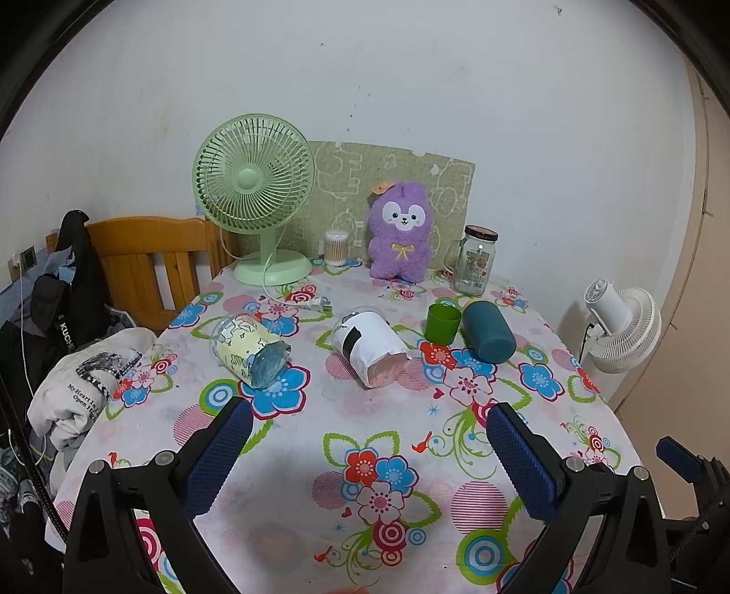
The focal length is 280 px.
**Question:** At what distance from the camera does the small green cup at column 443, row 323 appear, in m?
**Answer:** 0.398 m.

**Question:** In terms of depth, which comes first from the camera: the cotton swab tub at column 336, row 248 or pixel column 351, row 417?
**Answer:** Pixel column 351, row 417.

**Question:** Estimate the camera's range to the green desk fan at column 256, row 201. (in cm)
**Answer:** 41.0 cm.

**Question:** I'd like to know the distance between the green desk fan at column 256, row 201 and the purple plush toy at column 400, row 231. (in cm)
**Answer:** 29.3 cm.

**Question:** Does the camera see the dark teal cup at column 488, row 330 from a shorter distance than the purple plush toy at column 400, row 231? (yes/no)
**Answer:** Yes.

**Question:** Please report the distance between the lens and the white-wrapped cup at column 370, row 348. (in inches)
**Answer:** 11.7 in.

